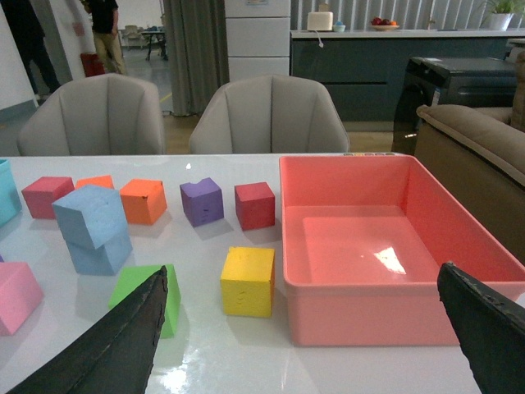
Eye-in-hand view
Measure the width of the yellow cube from the image.
a. 6.2 cm b. 9.2 cm
a.

Estimate the distance from the camera to the yellow cube.
a. 38.1 cm b. 25.4 cm c. 16.9 cm d. 11.3 cm
a.

Compute the norm of the vector from the yellow cube at pixel (248, 280) to the red bin at pixel (369, 325).
a. 1.3 cm b. 2.9 cm c. 14.0 cm d. 6.4 cm
c.

How far away does the red bin sit from the point where this was shot?
a. 7.7 cm b. 16.3 cm c. 73.3 cm d. 34.6 cm
d.

